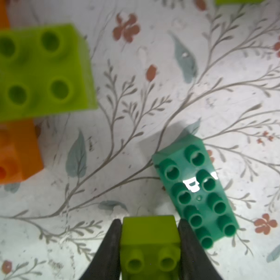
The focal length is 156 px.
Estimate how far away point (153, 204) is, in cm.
11.4
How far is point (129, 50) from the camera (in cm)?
9.7
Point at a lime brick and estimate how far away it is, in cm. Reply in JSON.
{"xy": [149, 238], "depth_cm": 7.5}
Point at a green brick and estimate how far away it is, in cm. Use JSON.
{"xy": [196, 194], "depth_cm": 9.4}
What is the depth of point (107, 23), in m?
0.094
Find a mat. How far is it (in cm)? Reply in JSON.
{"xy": [278, 96], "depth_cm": 10.6}
